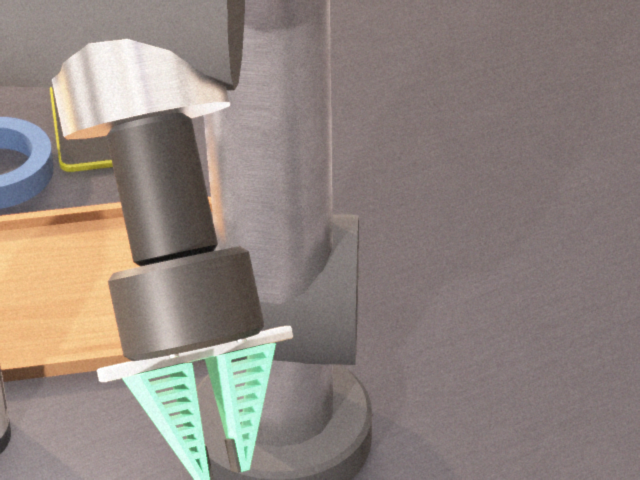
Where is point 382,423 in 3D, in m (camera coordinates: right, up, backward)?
(0.048, -0.141, -1.359)

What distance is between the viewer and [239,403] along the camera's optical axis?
32.98 inches

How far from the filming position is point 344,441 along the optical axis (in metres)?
1.296

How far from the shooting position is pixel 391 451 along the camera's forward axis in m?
1.336

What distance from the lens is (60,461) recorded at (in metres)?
1.330

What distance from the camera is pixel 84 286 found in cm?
148.2

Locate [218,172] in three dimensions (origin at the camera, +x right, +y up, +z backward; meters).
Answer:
(-0.064, 0.043, -1.118)

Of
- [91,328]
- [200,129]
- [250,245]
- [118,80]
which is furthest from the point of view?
[200,129]

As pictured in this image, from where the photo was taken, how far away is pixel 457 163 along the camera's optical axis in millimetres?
1618

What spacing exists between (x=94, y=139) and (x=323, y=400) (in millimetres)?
459

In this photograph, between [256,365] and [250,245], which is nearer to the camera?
[256,365]

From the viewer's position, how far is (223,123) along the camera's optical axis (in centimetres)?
107.5

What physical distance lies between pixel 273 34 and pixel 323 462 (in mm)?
391

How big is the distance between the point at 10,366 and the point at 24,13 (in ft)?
2.087

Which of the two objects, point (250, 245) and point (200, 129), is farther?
point (200, 129)

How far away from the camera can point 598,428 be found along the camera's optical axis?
1.354 m

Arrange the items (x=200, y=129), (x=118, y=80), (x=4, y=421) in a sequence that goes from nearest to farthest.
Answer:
(x=118, y=80)
(x=4, y=421)
(x=200, y=129)

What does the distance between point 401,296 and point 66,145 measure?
0.365 metres

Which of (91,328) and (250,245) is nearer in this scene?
(250,245)

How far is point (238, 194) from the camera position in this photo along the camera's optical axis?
1119 mm

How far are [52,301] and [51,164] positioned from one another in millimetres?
181

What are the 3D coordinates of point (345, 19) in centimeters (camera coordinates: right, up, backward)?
(2.6, 22.6, -181.0)

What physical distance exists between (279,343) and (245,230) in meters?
0.106
